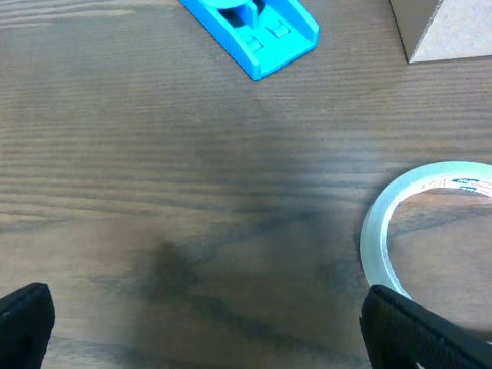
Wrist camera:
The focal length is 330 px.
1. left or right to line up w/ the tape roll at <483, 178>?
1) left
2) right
2
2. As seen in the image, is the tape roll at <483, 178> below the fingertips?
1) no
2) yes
1
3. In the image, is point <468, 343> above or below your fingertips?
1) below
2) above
1
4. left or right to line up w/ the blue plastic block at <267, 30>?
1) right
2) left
1
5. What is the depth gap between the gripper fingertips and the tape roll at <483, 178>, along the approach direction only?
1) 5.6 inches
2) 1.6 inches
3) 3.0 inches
3
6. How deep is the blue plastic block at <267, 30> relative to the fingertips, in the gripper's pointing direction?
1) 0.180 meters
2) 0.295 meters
1
